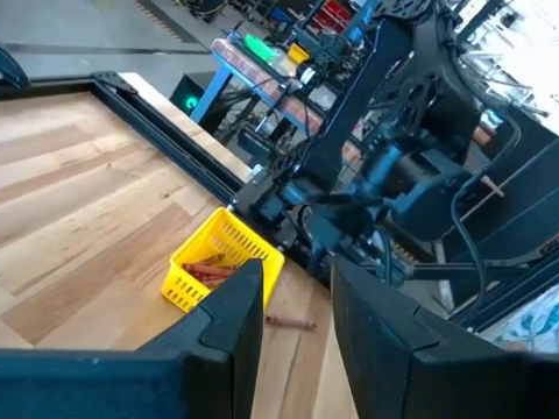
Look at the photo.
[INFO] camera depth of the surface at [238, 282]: 8.6 centimeters
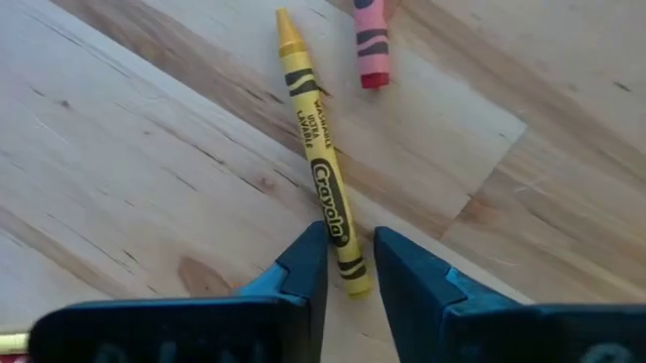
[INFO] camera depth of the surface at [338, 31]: 8.7 centimeters
